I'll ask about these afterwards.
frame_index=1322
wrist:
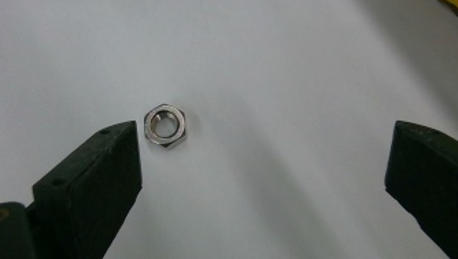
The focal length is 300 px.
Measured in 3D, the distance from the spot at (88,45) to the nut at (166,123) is 66 mm.
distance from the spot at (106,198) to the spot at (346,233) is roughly 131 mm
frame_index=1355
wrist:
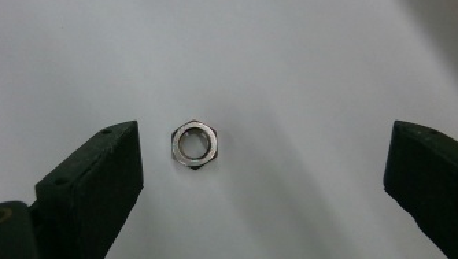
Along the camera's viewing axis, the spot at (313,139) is 155 mm out.
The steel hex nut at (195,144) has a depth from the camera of 148 mm.
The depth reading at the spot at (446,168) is 71 mm.
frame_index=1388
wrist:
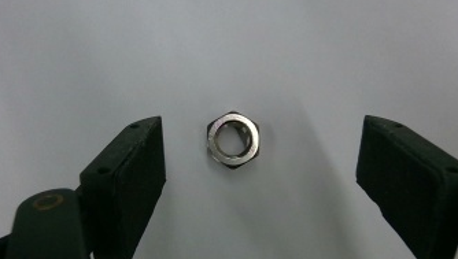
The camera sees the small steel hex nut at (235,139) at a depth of 130 mm.
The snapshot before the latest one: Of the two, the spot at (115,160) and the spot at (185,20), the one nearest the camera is the spot at (115,160).
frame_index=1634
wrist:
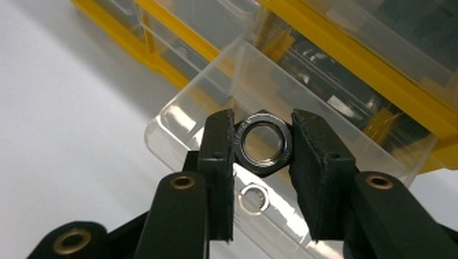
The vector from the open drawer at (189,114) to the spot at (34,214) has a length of 244 mm.
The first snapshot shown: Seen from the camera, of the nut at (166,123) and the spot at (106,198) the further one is the nut at (166,123).
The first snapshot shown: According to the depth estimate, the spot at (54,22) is 175 mm from the camera.
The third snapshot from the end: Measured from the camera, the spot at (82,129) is 146 mm away.
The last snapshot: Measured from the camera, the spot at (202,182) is 71 mm away.
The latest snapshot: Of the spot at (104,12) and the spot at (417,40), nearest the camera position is the spot at (417,40).
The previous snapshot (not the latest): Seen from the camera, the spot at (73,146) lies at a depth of 128 mm.
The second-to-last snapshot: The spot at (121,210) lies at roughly 67 mm from the camera.
